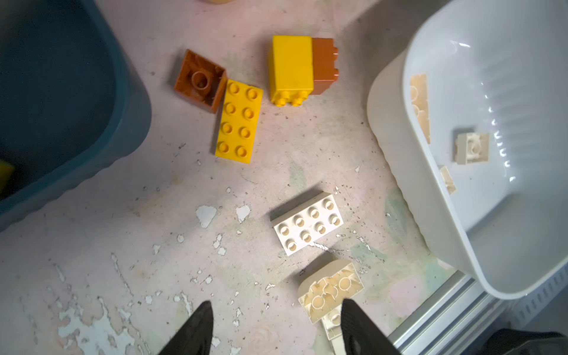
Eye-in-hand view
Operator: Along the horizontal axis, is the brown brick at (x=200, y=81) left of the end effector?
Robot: yes
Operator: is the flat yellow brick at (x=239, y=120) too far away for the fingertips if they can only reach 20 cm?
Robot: no
